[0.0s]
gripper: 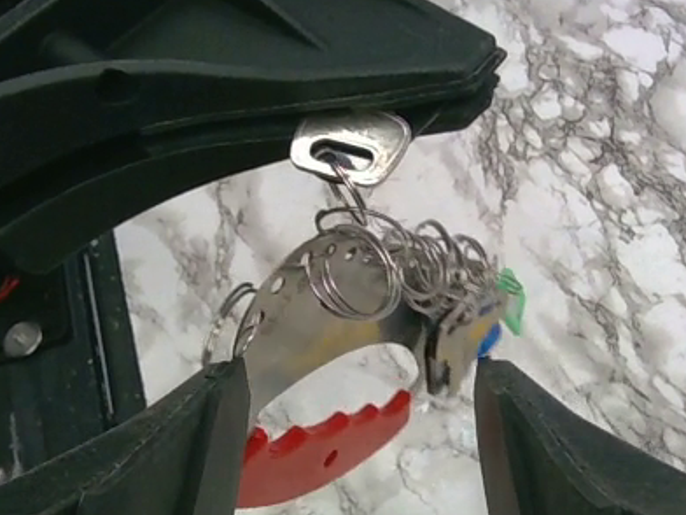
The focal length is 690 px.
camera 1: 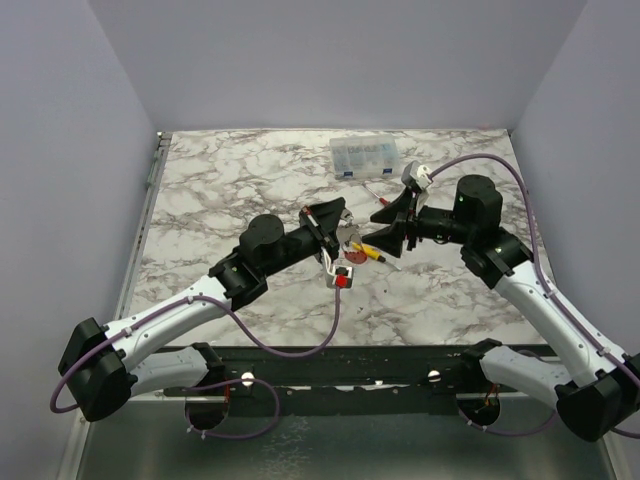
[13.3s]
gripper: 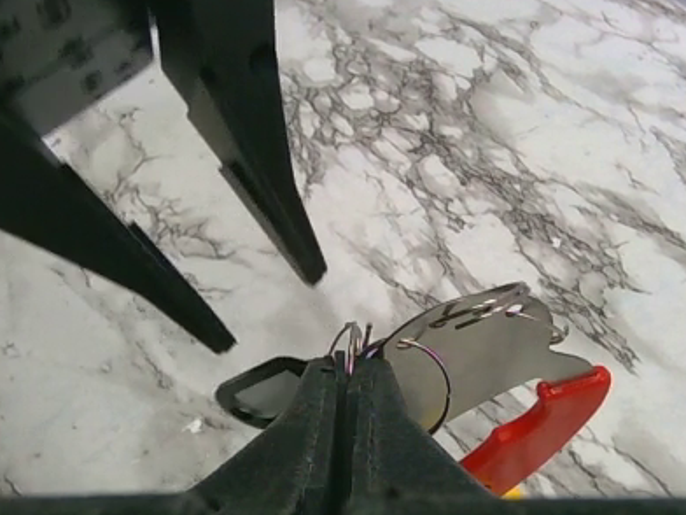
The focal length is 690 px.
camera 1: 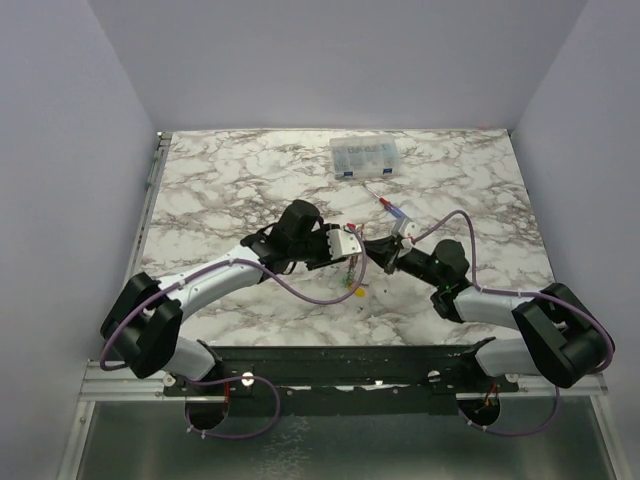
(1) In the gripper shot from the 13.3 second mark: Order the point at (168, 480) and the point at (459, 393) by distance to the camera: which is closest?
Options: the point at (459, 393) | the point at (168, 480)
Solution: the point at (459, 393)
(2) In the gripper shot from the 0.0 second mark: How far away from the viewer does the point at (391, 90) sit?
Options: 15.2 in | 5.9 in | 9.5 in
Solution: 5.9 in
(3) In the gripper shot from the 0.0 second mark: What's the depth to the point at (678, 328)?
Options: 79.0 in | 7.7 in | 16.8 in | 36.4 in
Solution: 16.8 in
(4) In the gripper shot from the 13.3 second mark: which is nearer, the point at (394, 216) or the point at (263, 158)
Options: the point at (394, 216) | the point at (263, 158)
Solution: the point at (263, 158)
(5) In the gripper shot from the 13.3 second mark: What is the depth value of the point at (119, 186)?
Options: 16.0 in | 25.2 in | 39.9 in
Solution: 16.0 in
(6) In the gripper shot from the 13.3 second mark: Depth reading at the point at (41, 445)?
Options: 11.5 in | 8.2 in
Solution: 11.5 in
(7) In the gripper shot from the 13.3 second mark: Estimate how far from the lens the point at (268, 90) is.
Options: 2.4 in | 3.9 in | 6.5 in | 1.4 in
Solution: 6.5 in
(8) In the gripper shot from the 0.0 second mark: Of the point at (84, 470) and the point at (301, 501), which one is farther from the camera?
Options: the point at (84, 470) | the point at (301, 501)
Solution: the point at (301, 501)
